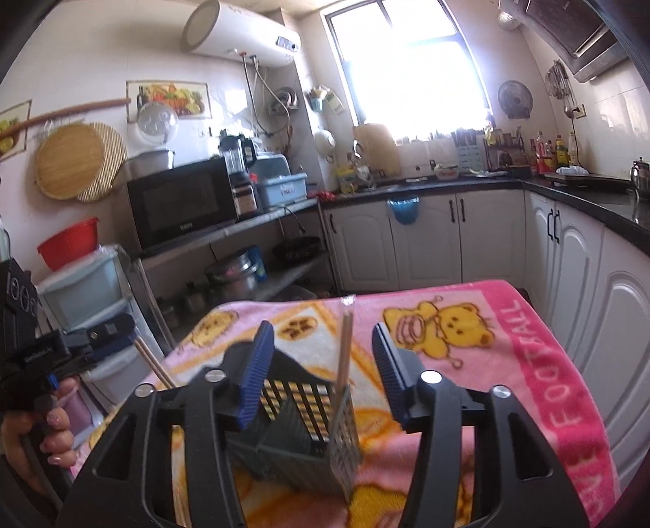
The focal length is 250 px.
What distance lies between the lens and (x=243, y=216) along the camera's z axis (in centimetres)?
110.3

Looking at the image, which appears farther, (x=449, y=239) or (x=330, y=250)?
(x=330, y=250)

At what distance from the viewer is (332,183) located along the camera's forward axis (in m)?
1.934

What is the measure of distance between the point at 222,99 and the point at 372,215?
4.188ft

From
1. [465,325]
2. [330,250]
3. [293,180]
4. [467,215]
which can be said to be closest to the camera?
[465,325]

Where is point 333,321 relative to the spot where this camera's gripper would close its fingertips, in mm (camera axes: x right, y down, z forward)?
(21, 79, 390)

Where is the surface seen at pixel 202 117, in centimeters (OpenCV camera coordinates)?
(-74.1, -92.0, 120.1)

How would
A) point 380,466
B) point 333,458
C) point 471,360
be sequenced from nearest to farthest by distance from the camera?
point 333,458 < point 380,466 < point 471,360

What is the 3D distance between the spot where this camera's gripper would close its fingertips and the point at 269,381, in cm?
13.0

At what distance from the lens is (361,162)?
5.464ft

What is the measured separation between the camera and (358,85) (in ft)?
5.675

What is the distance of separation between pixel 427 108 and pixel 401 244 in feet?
3.838

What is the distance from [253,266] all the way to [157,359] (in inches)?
23.22

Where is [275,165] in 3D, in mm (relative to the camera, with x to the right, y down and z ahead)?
(-311, -670, 1537)

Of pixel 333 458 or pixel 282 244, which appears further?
pixel 282 244

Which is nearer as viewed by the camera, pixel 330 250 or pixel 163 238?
pixel 163 238

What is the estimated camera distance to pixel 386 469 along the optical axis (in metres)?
0.194

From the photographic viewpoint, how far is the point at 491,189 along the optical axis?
41.42 inches

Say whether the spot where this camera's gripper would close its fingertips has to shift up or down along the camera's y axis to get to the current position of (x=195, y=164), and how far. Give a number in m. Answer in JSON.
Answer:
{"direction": "up", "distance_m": 0.408}

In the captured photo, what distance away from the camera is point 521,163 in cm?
115.8

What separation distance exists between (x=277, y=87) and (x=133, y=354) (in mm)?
2015

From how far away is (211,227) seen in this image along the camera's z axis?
2.755 ft

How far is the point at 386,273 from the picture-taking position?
5.127ft

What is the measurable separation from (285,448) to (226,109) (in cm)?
179.8

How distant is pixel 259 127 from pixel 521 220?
182.3cm

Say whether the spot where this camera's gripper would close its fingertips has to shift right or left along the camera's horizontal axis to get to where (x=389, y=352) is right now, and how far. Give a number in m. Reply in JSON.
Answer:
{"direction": "right", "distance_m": 0.025}

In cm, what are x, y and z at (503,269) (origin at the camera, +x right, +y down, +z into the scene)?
(103.8, 1.0, 115.6)
